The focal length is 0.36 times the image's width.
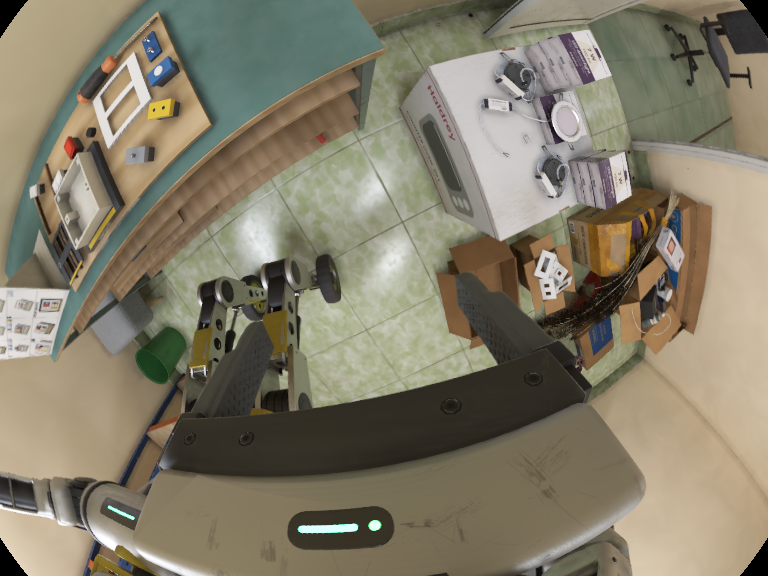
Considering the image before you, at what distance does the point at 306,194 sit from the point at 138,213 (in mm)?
818

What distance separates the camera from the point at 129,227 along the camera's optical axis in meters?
0.328

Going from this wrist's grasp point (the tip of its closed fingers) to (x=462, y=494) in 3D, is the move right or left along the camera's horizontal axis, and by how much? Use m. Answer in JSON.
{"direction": "right", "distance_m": 0.027}

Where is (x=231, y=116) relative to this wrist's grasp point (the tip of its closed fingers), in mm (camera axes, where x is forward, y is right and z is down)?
(141, -199, -254)

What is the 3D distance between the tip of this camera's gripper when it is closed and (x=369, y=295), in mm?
1157

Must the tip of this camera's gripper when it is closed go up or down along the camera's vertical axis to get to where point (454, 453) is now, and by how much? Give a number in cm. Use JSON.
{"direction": "down", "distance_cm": 1.7}

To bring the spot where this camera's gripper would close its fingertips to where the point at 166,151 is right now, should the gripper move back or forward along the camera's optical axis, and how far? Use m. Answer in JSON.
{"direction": "forward", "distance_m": 0.133}

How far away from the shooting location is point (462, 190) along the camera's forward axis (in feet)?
2.651

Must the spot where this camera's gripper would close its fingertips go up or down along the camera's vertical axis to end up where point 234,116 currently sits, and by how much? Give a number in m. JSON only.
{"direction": "up", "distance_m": 0.253}

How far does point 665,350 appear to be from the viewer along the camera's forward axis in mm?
1396

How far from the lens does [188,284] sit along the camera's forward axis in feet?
3.894

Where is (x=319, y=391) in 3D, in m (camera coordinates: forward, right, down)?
(1.531, -0.383, 0.614)

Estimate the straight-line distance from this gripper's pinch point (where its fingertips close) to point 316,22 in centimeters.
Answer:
40.2

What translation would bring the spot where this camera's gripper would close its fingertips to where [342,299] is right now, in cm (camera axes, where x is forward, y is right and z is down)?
(115.1, -18.4, 4.0)

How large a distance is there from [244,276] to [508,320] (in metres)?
1.213

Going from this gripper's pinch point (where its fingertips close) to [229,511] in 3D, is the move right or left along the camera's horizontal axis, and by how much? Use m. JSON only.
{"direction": "left", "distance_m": 0.017}

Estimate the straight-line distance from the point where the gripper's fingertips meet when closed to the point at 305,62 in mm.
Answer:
354

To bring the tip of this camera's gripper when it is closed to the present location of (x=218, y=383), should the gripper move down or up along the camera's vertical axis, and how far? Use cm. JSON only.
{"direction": "down", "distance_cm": 2.6}

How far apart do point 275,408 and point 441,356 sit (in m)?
1.144

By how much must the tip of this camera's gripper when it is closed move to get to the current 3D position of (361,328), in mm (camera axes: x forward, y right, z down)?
(1226, -99, 190)
